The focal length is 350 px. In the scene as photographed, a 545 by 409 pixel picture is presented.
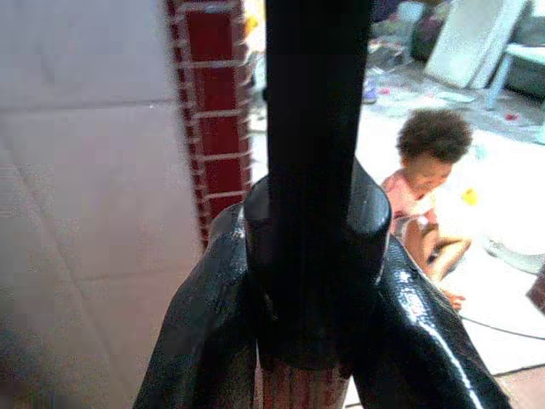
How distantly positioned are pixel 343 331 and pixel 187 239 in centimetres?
41.7

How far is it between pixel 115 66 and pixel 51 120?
89 millimetres

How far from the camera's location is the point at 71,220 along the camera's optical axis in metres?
0.418

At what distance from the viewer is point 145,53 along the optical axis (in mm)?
326

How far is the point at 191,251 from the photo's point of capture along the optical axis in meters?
0.470

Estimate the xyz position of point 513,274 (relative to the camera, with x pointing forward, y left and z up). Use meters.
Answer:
(1.104, -0.757, -0.228)

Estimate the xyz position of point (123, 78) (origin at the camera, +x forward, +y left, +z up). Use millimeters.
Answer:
(337, 147, 121)

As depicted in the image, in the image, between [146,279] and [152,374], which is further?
[146,279]

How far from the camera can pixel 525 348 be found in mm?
911

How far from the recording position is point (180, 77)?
0.341 m

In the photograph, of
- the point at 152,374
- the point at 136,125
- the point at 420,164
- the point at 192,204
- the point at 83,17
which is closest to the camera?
the point at 152,374

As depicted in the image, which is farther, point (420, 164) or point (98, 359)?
point (420, 164)

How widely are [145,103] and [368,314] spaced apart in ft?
1.144

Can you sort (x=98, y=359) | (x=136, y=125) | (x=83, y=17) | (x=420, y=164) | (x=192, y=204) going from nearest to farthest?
(x=83, y=17)
(x=136, y=125)
(x=192, y=204)
(x=98, y=359)
(x=420, y=164)

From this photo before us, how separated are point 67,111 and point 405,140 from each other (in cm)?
80.5

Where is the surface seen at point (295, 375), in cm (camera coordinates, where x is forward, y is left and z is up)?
(7.1, -0.4, -3.5)

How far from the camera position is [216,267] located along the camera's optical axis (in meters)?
0.065

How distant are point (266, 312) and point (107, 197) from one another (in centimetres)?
39.6

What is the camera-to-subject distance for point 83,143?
1.205 ft

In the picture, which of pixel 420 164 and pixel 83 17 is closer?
pixel 83 17

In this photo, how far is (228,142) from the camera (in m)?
0.384

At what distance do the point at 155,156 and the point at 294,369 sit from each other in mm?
356

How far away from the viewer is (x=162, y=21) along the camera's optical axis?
0.312 meters
